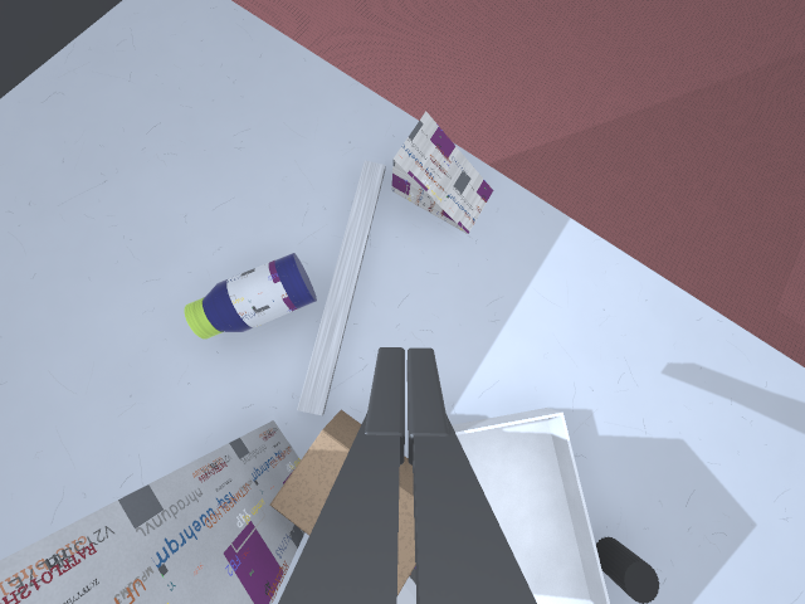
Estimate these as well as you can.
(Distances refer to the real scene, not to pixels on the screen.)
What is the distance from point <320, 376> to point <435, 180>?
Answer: 0.191 m
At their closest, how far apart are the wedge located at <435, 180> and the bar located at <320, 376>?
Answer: 0.010 m
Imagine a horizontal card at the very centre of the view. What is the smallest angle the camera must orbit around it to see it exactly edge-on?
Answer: 78 degrees
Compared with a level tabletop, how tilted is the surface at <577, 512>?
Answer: 90 degrees
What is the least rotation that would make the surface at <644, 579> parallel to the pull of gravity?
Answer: 90 degrees
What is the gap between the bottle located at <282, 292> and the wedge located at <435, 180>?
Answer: 0.107 m
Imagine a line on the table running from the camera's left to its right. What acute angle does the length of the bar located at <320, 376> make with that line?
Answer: 78 degrees
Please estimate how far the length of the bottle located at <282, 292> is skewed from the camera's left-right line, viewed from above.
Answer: 25 degrees
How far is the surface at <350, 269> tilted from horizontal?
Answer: 1 degree
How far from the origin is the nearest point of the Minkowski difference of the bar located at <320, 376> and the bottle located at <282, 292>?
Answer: 0.008 m
